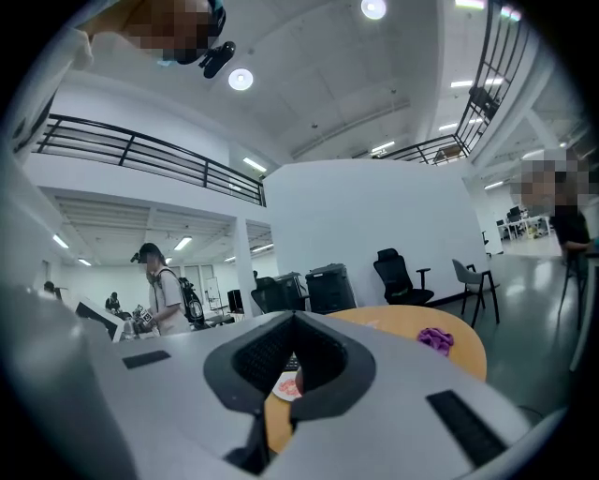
**Question:** The point at [302, 156] and the point at [284, 261]: which is further from the camera? Answer in a sentence.
**Answer:** The point at [302, 156], it's more distant.

**Question:** The point at [328, 340] and the point at [335, 244]: which is further from the camera? Answer in a sentence.
**Answer:** The point at [335, 244], it's more distant.

**Question:** The point at [291, 243] and the point at [211, 263]: which is further from the camera? Answer in a sentence.
**Answer:** The point at [211, 263], it's more distant.

**Question:** Along the viewing direction, how far away is the point at [252, 277]? Tell me briefly.
**Answer:** 2.53 meters, roughly.

**Question:** Using depth, how far is the point at [284, 261] from the point at [335, 244]? Tell me briefly.
**Answer:** About 1.11 meters apart.

**Question:** How far apart, point to point, are the point at [252, 277] and the point at [291, 243]? Answer in a sentence.
**Answer:** The distance is about 1.01 meters.

